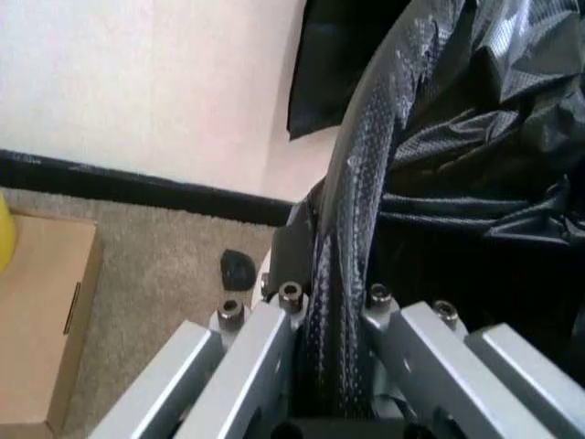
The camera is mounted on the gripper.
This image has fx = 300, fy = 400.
**How far is it from pixel (231, 101) over to the bag seen at (352, 238), in cm? Round it. Digits only.**
36

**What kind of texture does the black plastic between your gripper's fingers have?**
It has an embossed texture of small, repeating raised marks.

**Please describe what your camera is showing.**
My metal gripper is closed around part of a shiny black plastic bag, which spreads across the right side of the view. Below is a beige carpet with a cardboard box and a small dark object on it, next to a pale wall with a black baseboard. A bit of something yellow shows at the left edge.

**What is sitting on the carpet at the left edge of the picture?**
A brown cardboard box.

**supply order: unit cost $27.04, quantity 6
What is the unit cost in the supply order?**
The unit cost is $27.04.

**Quick one: depth of pixel (231, 235), in cm? Round it. Digits only.**
54

**depth of pixel (272, 370)
Use cm. Round it. Digits only.**
8

**Answer this for the image: the bag seen at (352, 238) closer to the camera than pixel (229, 106)?**
yes

